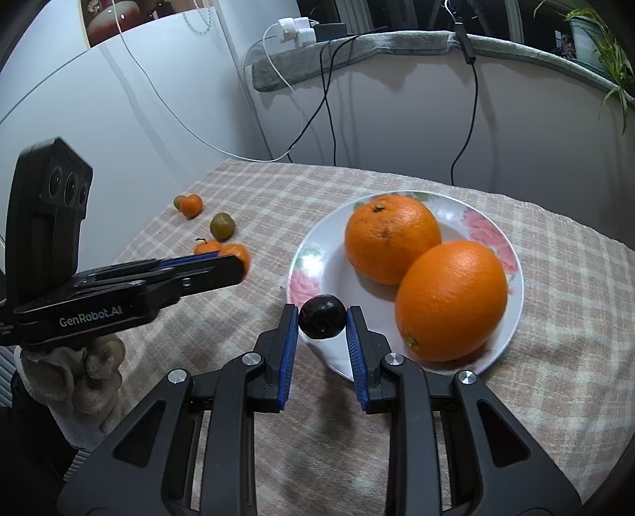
Which object lies further away from the lens, the spot at (205, 393) or the flowered plate near (314, 270)?
Of the spot at (205, 393) and the flowered plate near (314, 270), the one with the larger depth is the flowered plate near (314, 270).

From the camera's point of view, how much farther is the spot at (294, 294) than the spot at (151, 312)?
With the spot at (151, 312) set to zero depth, the spot at (294, 294) sits at 9 cm.

Which is the more faraway one, the spot at (281, 209) or the spot at (212, 111)?
Between the spot at (281, 209) and the spot at (212, 111), the greater distance from the camera belongs to the spot at (212, 111).

Next, the distance between the flowered plate near (314, 270) and the spot at (212, 111).
The vector from the flowered plate near (314, 270) to the spot at (212, 111) has a length of 47 cm.

Looking at this photo, what's the depth of the spot at (287, 368)?
The range from the camera to the spot at (287, 368) is 8 cm.

I want to know how far the spot at (411, 76) is from the camera.
The camera sees the spot at (411, 76) at a depth of 30 cm.

How far do you reckon the spot at (151, 312) is from the spot at (411, 76)?
The spot at (151, 312) and the spot at (411, 76) sit about 44 cm from each other.

